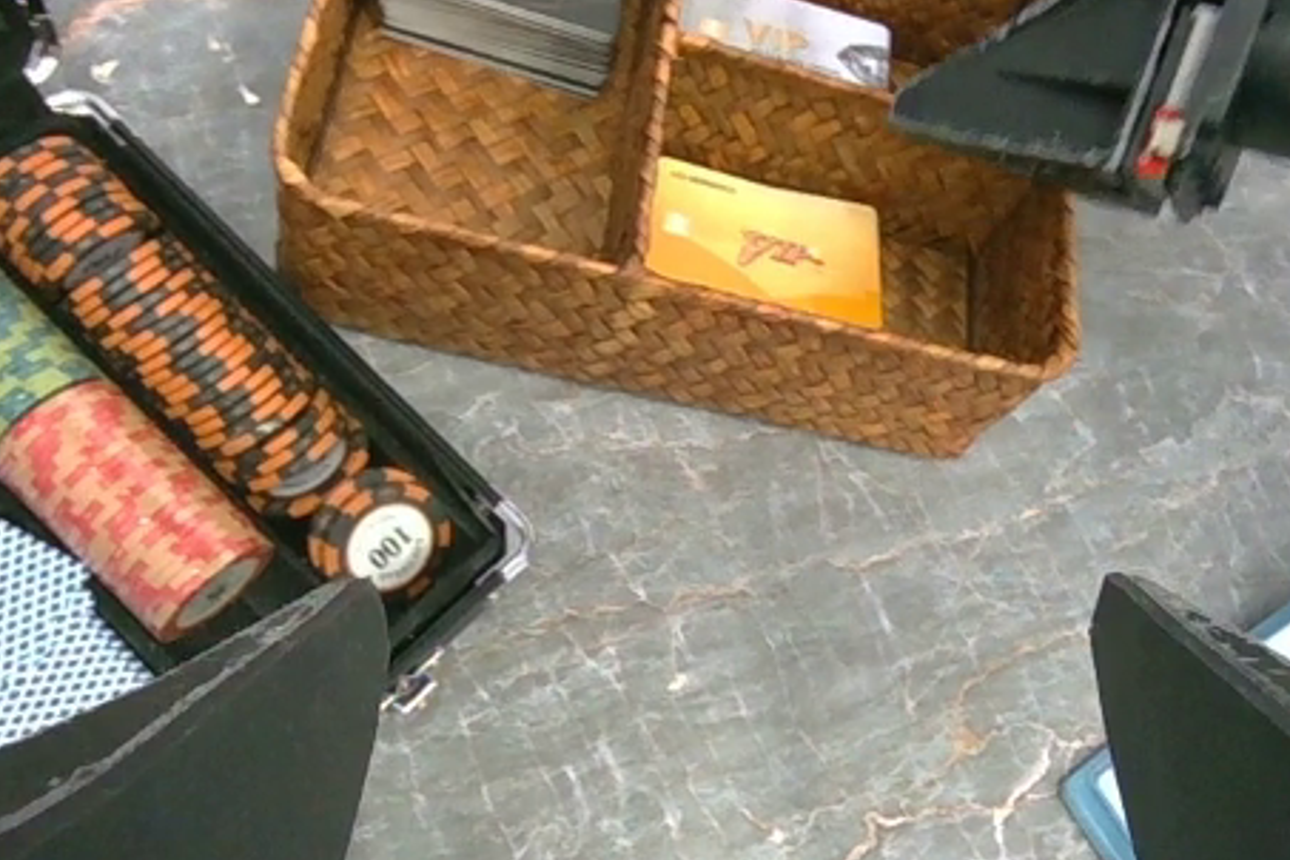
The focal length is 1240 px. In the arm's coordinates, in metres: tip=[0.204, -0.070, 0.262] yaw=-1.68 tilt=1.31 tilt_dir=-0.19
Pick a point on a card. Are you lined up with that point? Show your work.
Card: at (756, 240)
Spot straight below the gripper: (489, 848)
Gap right in the picture ≈ 0.076 m
Gap up in the picture ≈ 0.214 m
Picture right, in the arm's axes = (cos(yaw), sin(yaw)) = (cos(-1.68), sin(-1.68)) = (-0.109, -0.994)
Picture up, in the arm's axes = (-sin(yaw), cos(yaw)) = (0.994, -0.109)
Move = gap right · picture right + gap up · picture up = 0.076 · (-0.109, -0.994) + 0.214 · (0.994, -0.109) = (0.204, -0.099) m
Goal = tip + move = (0.204, -0.070) + (0.204, -0.099) = (0.408, -0.169) m
Length of the move = √(0.204² + (-0.099)²) = 0.227 m
Lined up (within 0.02 m)? 0.227 ≥ 0.02, so no
